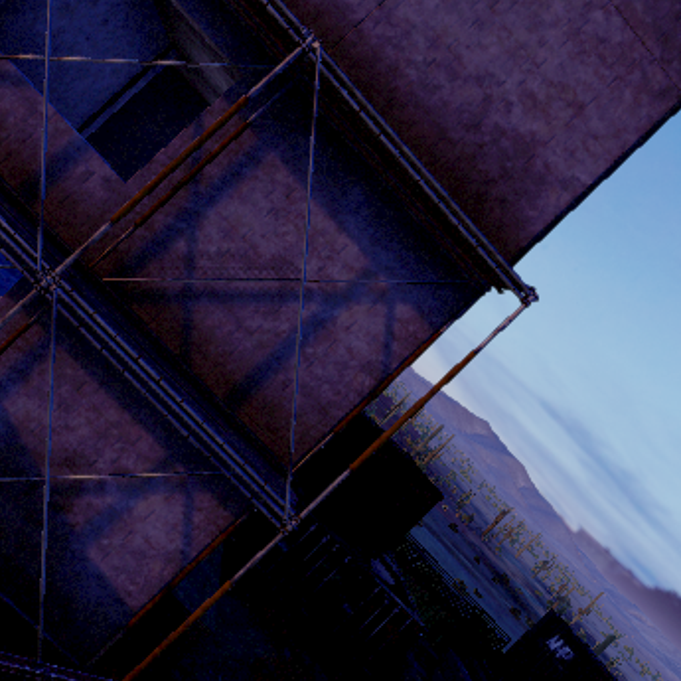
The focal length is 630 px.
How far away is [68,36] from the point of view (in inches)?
440

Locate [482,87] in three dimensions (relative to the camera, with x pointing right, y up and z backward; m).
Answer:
(2.06, 3.68, -8.97)

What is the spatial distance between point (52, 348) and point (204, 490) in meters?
3.35

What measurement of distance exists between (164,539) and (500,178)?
7.19 metres

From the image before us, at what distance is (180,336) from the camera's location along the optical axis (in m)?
8.90

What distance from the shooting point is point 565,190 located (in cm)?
937

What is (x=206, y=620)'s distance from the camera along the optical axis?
11.7 meters

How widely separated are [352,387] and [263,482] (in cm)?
231

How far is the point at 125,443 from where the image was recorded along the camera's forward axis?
9.02m

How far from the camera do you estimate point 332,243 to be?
9.00 metres

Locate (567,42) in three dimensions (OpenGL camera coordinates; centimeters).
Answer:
(332, 438, -904)

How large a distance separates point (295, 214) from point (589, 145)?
4.51 metres

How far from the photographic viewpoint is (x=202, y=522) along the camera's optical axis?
9.37 meters

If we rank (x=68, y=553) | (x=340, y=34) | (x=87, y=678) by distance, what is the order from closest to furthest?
(x=87, y=678) → (x=340, y=34) → (x=68, y=553)

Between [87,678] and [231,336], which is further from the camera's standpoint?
[231,336]

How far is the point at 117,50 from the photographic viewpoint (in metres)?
13.3

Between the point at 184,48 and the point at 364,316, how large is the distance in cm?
902

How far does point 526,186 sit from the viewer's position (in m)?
9.28

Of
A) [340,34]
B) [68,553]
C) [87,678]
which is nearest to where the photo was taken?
[87,678]

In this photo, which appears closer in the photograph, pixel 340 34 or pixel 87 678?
pixel 87 678

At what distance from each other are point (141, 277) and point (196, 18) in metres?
3.63

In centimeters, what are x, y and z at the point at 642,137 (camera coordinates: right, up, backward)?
(460, 313, -957)
